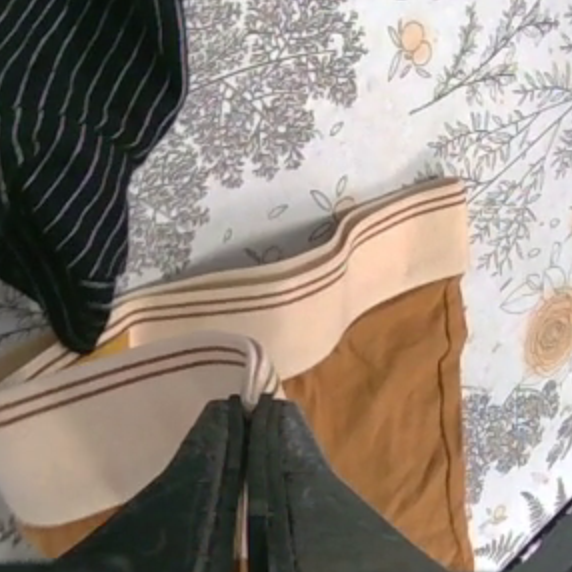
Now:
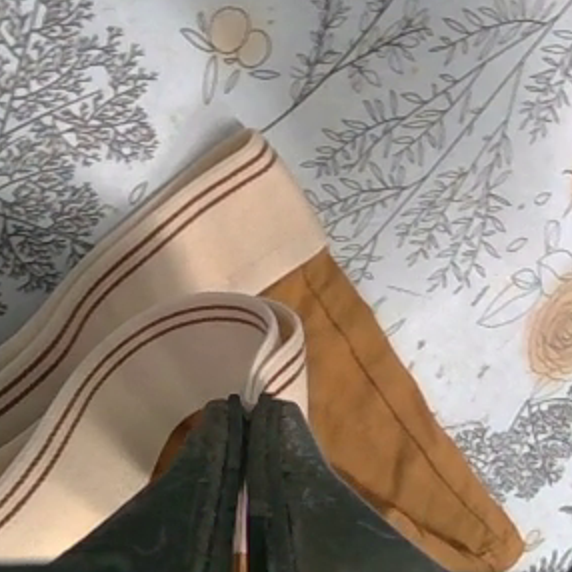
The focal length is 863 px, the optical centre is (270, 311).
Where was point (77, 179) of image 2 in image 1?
[307, 105]
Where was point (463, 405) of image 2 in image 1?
[478, 370]
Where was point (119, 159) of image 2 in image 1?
[333, 100]
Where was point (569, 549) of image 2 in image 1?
[520, 533]
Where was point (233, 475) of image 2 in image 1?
on the gripper
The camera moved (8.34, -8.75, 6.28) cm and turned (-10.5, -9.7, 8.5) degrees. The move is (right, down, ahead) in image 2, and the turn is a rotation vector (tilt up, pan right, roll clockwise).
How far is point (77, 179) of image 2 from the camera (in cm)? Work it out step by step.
In image 1: (307, 105)
Lens distortion: small
Without the rotation = (307, 105) rotated by (10.5, 9.7, -8.5) degrees = (417, -93)
Disparity in x = 417 - 77 = 340 px
Pixels from centre = 417 - 270 = 147 px
Depth = (focal length × move right - pixels from centre × move ahead) / disparity = (863 × 8.34 - 147 × 6.28) / 340 = (7197.42 - 923.16) / 340 = 6274.26 / 340 = 18.5 cm
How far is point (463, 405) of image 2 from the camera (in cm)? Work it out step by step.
In image 1: (478, 370)
Lens distortion: small
Without the rotation = (478, 370) rotated by (10.5, 9.7, -8.5) degrees = (638, 165)
Disparity in y = 165 - 405 = -240 px
Pixels from centre = 165 - 311 = -146 px
Depth = (focal length × move down - pixels from centre × move ahead) / disparity = (863 × (-8.75) - (-146) × 6.28) / (-240) = (-7551.25 - (-916.88)) / (-240) = -6634.37 / (-240) = 27.6 cm
